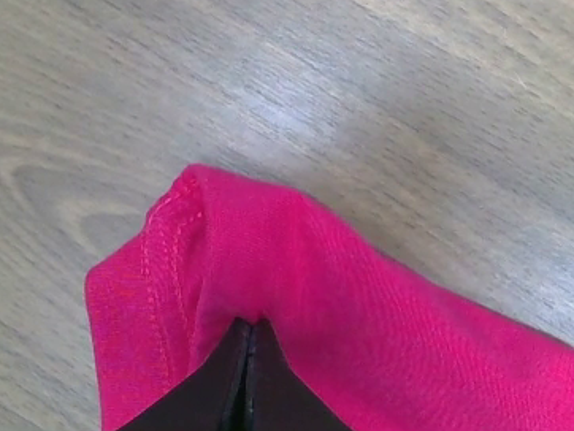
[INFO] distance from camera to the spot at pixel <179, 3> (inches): 6.0
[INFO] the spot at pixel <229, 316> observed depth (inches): 5.8
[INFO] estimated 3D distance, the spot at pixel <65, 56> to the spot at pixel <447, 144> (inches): 3.8
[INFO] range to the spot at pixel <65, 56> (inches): 6.2
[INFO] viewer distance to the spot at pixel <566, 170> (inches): 5.8
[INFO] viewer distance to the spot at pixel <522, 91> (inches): 5.8
